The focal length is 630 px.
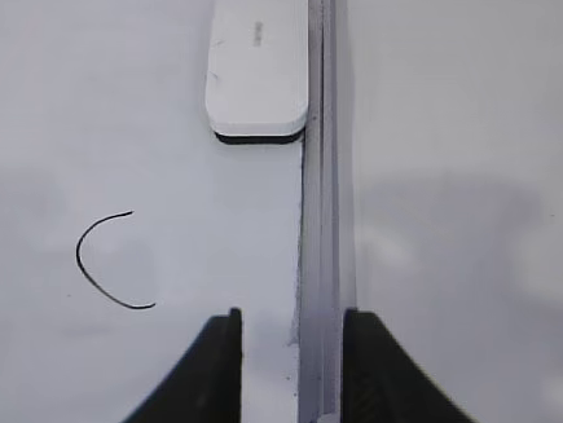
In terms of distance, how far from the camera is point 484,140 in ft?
1.296

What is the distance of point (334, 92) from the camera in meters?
0.419

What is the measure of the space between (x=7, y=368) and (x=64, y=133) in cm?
15.1

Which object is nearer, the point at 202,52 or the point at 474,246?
the point at 474,246

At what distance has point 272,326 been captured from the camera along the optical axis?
12.27 inches

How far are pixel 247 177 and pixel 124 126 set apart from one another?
0.088m

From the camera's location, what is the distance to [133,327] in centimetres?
31.6

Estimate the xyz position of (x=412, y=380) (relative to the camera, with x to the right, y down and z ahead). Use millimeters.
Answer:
(19, 24, 90)

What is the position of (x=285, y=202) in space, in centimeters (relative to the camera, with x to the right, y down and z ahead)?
(0.2, -0.5, 35.9)

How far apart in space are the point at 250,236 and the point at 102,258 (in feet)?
0.260

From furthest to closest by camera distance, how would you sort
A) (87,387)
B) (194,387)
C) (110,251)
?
(110,251), (87,387), (194,387)

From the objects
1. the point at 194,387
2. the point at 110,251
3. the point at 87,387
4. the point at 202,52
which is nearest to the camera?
the point at 194,387

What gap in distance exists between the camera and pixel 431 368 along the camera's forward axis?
30.9cm

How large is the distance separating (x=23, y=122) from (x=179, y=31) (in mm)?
123

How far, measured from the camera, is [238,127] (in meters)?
0.364

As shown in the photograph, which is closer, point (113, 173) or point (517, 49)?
point (113, 173)

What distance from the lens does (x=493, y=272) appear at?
33.9 cm

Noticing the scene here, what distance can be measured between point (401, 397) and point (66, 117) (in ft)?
1.181

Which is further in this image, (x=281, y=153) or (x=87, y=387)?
(x=281, y=153)

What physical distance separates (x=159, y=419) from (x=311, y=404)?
0.219m

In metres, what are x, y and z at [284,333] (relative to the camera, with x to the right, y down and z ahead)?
(0.001, 0.060, 0.310)

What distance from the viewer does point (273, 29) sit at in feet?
1.317

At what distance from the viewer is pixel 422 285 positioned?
33.6cm
